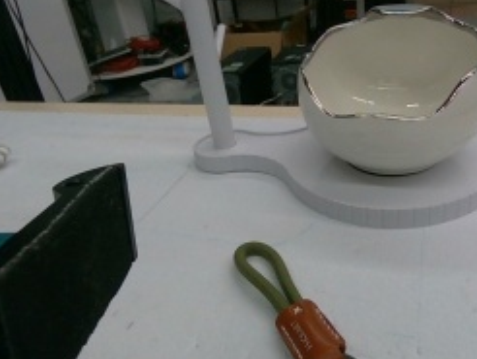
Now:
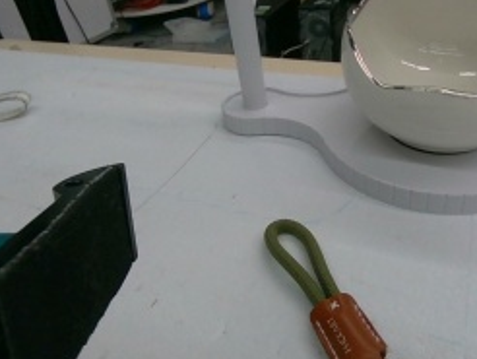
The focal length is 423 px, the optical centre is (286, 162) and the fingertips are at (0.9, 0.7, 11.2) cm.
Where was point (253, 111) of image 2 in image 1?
[222, 150]
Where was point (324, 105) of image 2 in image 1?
[288, 142]
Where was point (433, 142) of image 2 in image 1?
[384, 165]
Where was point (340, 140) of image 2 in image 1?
[303, 170]
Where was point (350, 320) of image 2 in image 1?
[311, 322]
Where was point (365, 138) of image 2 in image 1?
[327, 168]
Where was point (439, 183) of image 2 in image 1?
[392, 201]
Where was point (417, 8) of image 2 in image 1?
[363, 51]
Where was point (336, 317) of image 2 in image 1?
[299, 320]
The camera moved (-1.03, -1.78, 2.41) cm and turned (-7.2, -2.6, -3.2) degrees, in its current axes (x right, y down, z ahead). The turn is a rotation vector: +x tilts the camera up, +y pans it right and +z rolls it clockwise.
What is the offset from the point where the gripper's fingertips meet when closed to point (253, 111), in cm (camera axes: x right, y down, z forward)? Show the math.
Match in image 1: (222, 150)
Lens distortion: small
Corrected for the turn = (222, 150) rotated by (7.2, 2.6, 3.2) degrees = (243, 94)
Disparity in y = 94 - 111 = -17 px
Pixels from centre = 94 - 162 = -68 px
Depth = (focal length * move down - pixels from centre * move ahead) / disparity = (423 * (-1.78) - (-68) * 2.41) / (-17) = (-752.94 - (-163.88)) / (-17) = -589.06 / (-17) = 34.7 cm
Right of the camera = (x - centre x) * depth / focal length = (253 - 286) * 34.7 / 423 = -2.7 cm
Down from the camera = (y - centre y) * depth / focal length = (111 - 162) * 34.7 / 423 = -4.2 cm
From the fingertips = (right, down, depth) - fingertips = (-2.7, -4.2, 34.7) - (0.9, 0.7, 11.2) = (-3.6, -4.9, 23.5) cm
Between the fingers? no
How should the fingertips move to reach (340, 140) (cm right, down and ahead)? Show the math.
Match in image 1: (303, 170)
Lens distortion: small
Corrected for the turn = (303, 170) rotated by (7.2, 2.6, 3.2) degrees = (323, 118)
Disparity in y = 118 - 140 = -22 px
Pixels from centre = 118 - 162 = -44 px
Depth = (focal length * move down - pixels from centre * move ahead) / disparity = (423 * (-1.78) - (-44) * 2.41) / (-22) = (-752.94 - (-106.04)) / (-22) = -646.9 / (-22) = 29.4 cm
Right of the camera = (x - centre x) * depth / focal length = (340 - 286) * 29.4 / 423 = 3.8 cm
Down from the camera = (y - centre y) * depth / focal length = (140 - 162) * 29.4 / 423 = -1.5 cm
From the fingertips = (right, down, depth) - fingertips = (3.8, -1.5, 29.4) - (0.9, 0.7, 11.2) = (2.9, -2.2, 18.2) cm
Between the fingers? no
